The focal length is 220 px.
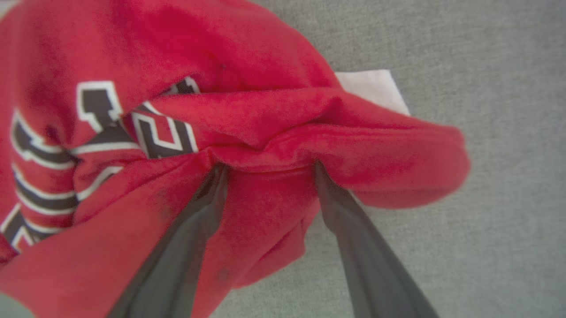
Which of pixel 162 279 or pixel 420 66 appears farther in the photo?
pixel 420 66

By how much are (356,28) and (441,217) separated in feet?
0.332

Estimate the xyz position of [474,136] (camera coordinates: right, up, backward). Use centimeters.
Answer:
(9.1, 0.8, -9.8)

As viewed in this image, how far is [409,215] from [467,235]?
1.25 inches

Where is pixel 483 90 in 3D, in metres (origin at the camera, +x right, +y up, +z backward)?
(0.094, 0.029, -0.095)

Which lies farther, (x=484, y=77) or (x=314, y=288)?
(x=314, y=288)

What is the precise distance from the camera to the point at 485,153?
0.099m

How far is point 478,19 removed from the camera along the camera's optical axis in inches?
3.65

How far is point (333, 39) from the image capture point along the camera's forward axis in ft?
0.332

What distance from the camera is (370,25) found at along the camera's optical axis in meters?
0.099

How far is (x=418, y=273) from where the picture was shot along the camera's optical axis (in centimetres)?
10.9

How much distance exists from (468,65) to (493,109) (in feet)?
0.078

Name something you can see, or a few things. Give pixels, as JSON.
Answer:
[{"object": "garment", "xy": [265, 49]}]

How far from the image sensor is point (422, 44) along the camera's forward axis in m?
0.097

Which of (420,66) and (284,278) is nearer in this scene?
(420,66)

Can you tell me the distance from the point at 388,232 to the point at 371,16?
0.105 metres

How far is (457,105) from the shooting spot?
3.84 inches

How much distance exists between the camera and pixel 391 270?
0.182 feet
